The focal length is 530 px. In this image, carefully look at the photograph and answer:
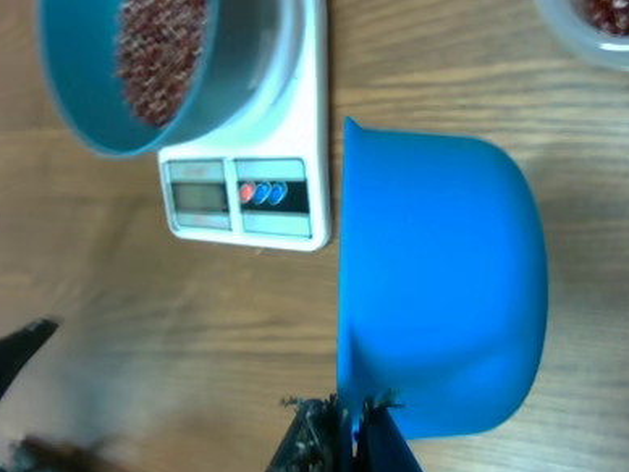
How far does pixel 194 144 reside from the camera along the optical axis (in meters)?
0.395

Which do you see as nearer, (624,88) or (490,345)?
(490,345)

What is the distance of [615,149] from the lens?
0.804 feet

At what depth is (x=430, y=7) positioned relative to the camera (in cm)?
29.6

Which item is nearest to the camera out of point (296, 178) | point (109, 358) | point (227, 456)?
point (296, 178)

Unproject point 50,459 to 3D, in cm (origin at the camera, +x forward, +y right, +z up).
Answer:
(60.7, -29.2, -25.0)

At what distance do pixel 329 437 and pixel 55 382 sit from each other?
0.625 m

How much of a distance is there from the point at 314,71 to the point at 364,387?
0.261m

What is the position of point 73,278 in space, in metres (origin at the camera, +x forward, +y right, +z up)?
(0.564, -0.248, -0.045)

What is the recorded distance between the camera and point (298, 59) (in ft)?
1.073

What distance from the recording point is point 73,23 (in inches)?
14.32

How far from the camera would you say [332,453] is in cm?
7.2

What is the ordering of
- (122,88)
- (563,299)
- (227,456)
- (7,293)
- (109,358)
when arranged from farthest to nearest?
(7,293) > (109,358) > (227,456) > (122,88) > (563,299)

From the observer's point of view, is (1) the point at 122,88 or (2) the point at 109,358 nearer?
(1) the point at 122,88

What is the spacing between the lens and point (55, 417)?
0.621m

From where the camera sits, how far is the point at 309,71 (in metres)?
0.326

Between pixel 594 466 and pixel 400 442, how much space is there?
0.253 m

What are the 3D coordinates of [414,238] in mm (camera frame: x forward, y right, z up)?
(103, 20, 0)

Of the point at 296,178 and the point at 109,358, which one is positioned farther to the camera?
the point at 109,358

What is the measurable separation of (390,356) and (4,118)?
2.139 feet

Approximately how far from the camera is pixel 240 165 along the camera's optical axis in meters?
0.371

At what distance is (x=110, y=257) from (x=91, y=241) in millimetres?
35
